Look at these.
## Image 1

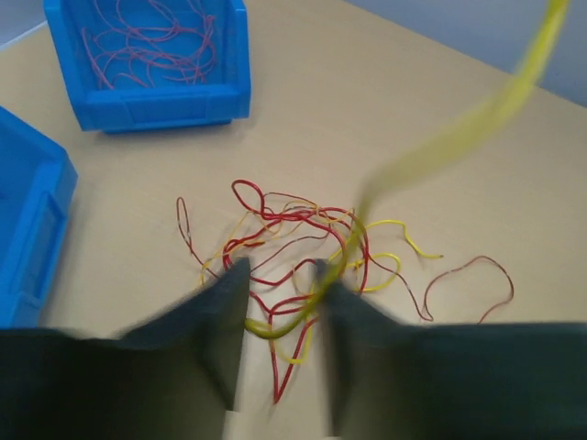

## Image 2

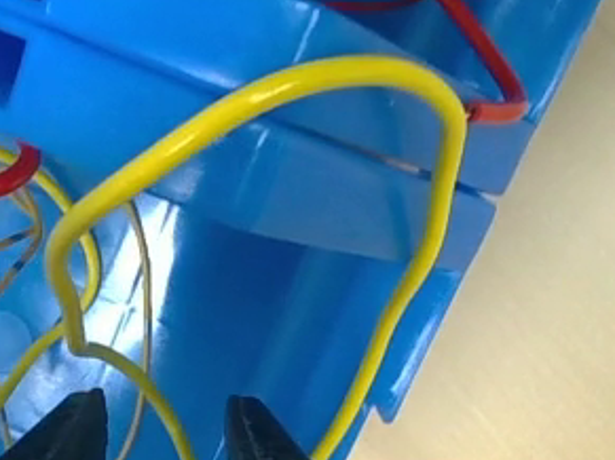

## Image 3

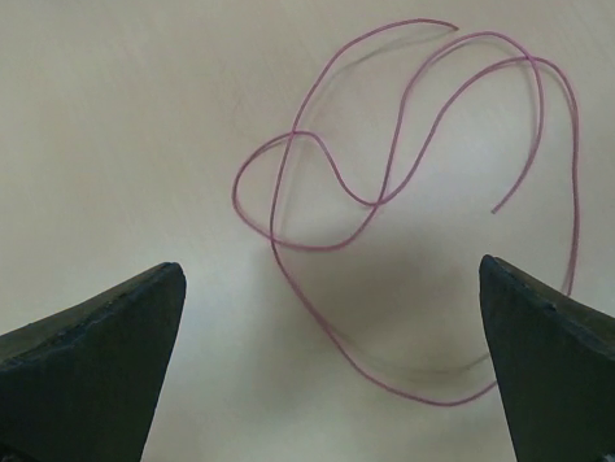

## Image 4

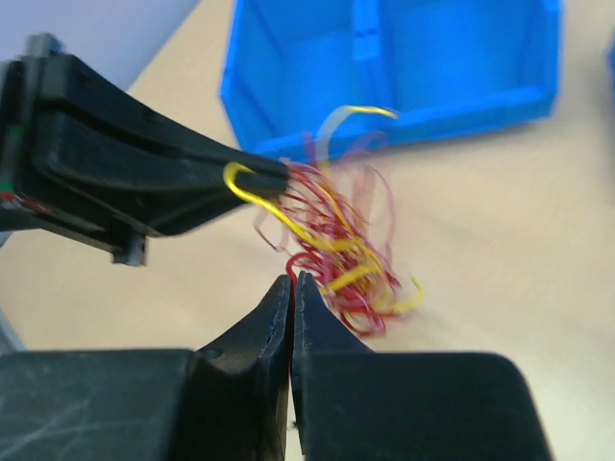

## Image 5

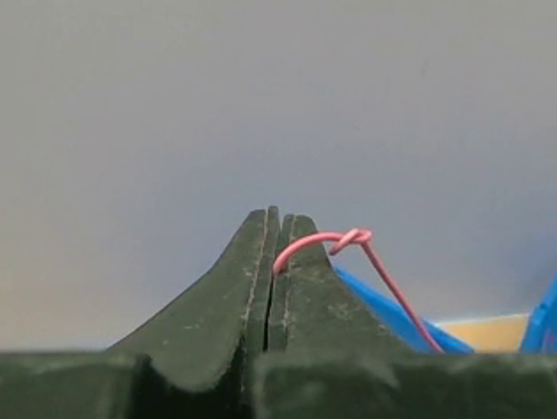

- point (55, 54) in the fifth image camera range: 61.0 centimetres.
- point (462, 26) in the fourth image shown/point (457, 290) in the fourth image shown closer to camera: Point (457, 290) in the fourth image shown.
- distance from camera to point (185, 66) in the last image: 64.0 centimetres.
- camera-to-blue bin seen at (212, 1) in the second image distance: 8.0 centimetres.
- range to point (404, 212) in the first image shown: 36.7 centimetres.
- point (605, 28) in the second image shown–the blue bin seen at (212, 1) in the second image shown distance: 13.3 centimetres.
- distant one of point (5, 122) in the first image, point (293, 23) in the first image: Point (293, 23) in the first image.
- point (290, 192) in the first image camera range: 35.4 centimetres.
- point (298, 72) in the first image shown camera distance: 45.3 centimetres.
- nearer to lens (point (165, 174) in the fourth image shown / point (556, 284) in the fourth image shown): Point (165, 174) in the fourth image shown.
